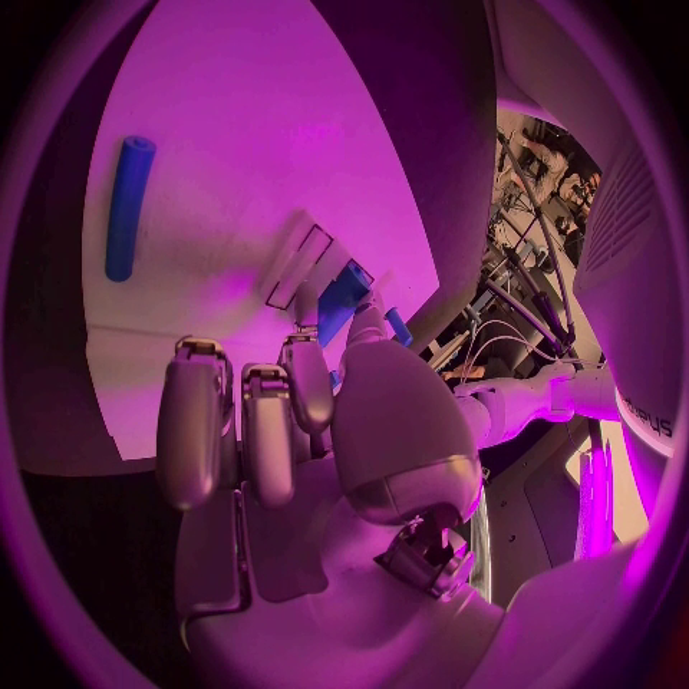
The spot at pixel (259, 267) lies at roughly 116mm from the camera.
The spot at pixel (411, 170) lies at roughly 121mm from the camera.
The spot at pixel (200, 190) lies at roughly 66mm from the camera.
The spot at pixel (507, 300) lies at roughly 507mm from the camera.
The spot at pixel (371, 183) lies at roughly 114mm from the camera.
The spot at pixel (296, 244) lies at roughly 110mm from the camera.
